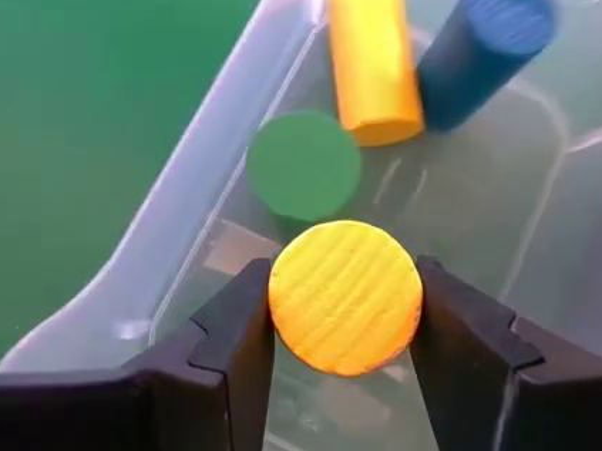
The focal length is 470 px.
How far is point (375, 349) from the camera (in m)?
0.085
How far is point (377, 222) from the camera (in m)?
0.189
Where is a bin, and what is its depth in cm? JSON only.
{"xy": [192, 155], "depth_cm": 19.2}
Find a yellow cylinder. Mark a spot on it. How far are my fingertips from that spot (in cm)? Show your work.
Where the fingertips would meet: pixel (345, 279), depth ≈ 10.9 cm
Yellow cylinder: pixel (346, 296), depth ≈ 8.8 cm
Ahead = object depth - fingertip depth = 8.8 - 10.9 = -2.1 cm
Right of the fingertips ≈ -0.2 cm
Down from the fingertips ≈ 0.0 cm
Straight-line distance = √(ahead² + right² + down²) = √((-2.1)² + (-0.2)² + 0.0²) = 2.1 cm
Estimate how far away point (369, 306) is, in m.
0.087
